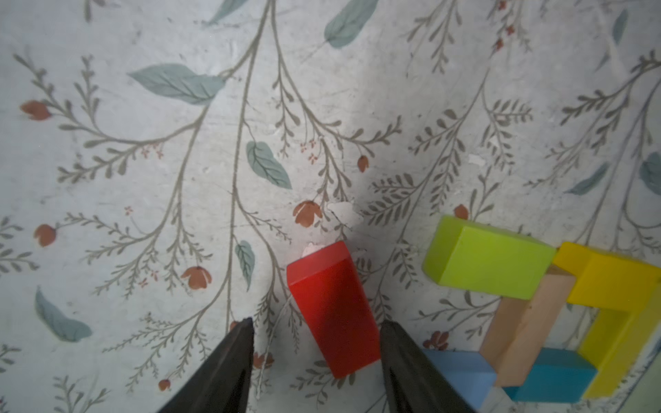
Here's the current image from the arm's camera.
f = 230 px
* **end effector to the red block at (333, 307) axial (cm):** 1.1
